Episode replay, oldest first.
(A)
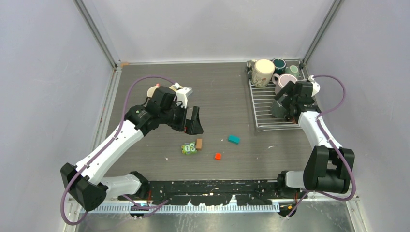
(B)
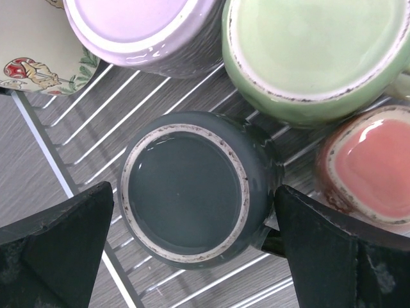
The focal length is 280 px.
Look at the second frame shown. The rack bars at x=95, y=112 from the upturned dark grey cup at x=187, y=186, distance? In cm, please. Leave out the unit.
22
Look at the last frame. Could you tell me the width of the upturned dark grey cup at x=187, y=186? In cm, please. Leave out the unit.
8
